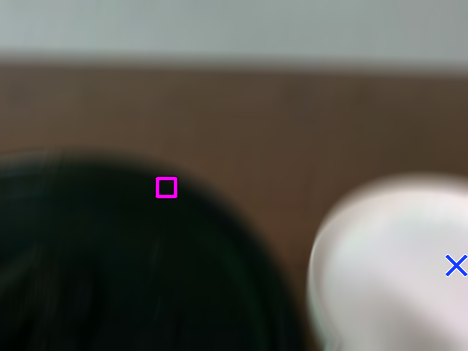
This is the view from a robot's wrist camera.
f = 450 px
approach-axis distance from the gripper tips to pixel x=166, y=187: 242 mm
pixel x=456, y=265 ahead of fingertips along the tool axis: 173 mm
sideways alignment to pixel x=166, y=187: 87 mm to the left
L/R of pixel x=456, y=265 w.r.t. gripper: right
